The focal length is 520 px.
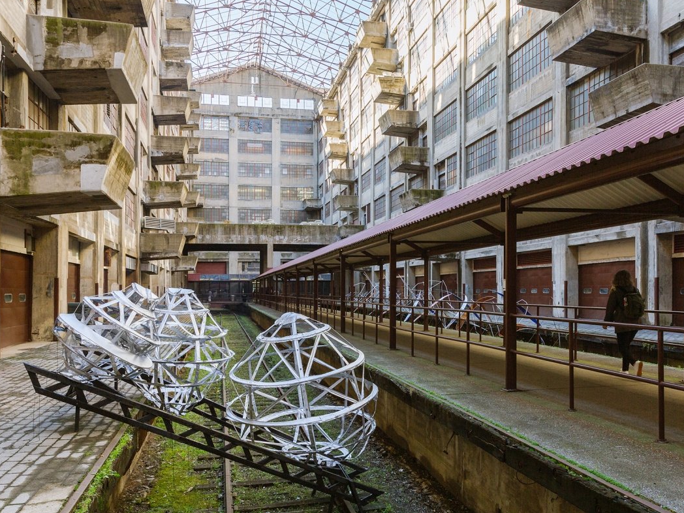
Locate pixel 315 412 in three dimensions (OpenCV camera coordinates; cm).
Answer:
(-48, 281, 925)

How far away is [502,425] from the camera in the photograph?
17.1ft

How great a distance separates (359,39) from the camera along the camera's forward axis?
43209 millimetres

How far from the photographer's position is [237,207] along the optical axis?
6596 centimetres

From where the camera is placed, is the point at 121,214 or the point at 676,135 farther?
the point at 121,214

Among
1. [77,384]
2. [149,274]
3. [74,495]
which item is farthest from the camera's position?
[149,274]

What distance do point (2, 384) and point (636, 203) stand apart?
10994mm

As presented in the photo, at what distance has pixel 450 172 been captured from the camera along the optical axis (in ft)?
102

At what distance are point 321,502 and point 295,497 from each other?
0.40 metres

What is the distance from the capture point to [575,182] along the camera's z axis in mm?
5769

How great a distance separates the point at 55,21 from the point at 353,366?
1317 cm

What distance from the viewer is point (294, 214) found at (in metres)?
67.4

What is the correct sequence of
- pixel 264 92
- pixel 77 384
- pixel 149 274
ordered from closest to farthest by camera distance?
1. pixel 77 384
2. pixel 149 274
3. pixel 264 92

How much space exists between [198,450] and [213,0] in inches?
2320

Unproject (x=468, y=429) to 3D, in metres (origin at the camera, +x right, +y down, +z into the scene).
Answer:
(1.34, 1.84, 5.48)

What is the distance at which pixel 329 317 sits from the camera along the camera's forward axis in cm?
2385

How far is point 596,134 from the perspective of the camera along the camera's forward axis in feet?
25.0

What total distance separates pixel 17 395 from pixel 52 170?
5.56 metres

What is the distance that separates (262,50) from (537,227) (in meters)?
67.6

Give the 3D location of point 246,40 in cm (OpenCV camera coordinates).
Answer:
(-1242, -2794, 6738)

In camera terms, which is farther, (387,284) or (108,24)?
(387,284)

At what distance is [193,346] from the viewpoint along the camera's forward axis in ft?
26.5

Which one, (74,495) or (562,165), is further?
(562,165)
